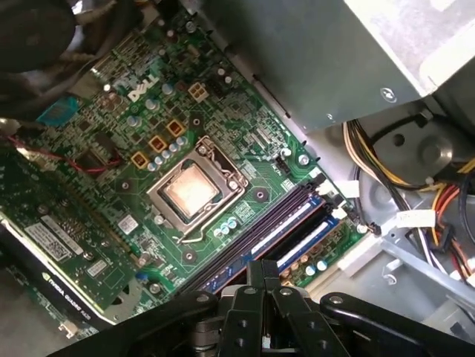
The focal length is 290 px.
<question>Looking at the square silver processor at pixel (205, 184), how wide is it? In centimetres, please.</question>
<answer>6.7 cm</answer>
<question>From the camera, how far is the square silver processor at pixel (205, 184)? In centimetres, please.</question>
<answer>22.4 cm</answer>
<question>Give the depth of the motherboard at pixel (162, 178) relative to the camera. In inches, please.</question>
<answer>8.9 in</answer>
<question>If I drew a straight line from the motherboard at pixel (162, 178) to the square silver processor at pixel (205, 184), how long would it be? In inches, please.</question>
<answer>1.3 in</answer>
